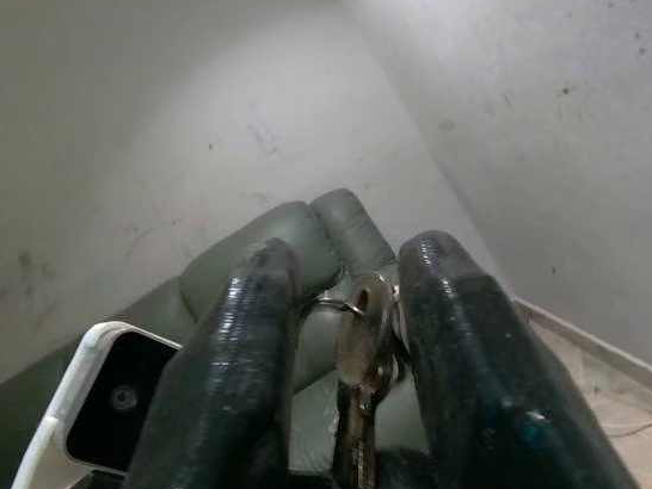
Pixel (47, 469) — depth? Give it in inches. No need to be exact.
In this image, the depth of pixel (47, 469) is roughly 6 inches.
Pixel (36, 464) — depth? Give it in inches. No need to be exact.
In this image, the depth of pixel (36, 464) is roughly 6 inches.
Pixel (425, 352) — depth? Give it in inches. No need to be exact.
In this image, the depth of pixel (425, 352) is roughly 3 inches.
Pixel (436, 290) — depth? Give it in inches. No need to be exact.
In this image, the depth of pixel (436, 290) is roughly 3 inches.
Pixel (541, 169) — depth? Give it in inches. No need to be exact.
In this image, the depth of pixel (541, 169) is roughly 44 inches.
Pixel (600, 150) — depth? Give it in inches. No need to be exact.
In this image, the depth of pixel (600, 150) is roughly 35 inches.
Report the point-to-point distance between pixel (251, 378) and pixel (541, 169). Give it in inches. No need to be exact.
The direct distance between pixel (251, 378) and pixel (541, 169) works out to 47 inches.
